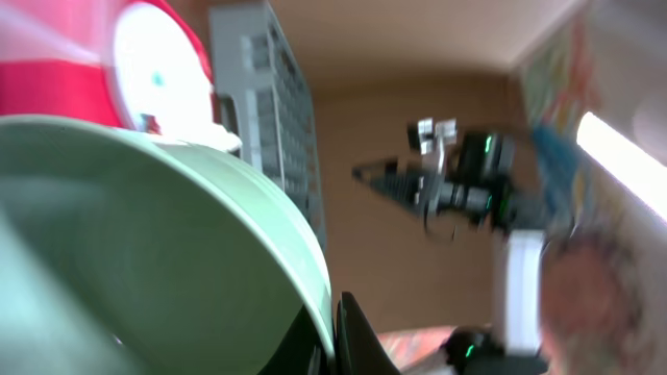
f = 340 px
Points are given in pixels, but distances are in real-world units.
Distance from point (88, 224) to point (425, 301)?
=> 107.1 cm
Give me the range from the camera to point (366, 338).
=> 6.6 cm
distance from camera to point (145, 98)?
=> 34.9 cm
Point (119, 320) and point (350, 248): how much farther off is the second one?
=> 95.3 cm
Find out if point (459, 255) is farther than 40 cm from the camera
=> yes
I need to know which is nearer the camera, point (88, 224) or point (425, 301).
=> point (88, 224)
What's the 3D distance point (459, 255) to point (145, 98)?
=> 97.7 cm
How much distance lies between point (366, 338) and point (119, 320), point to point?
=> 10.2 cm
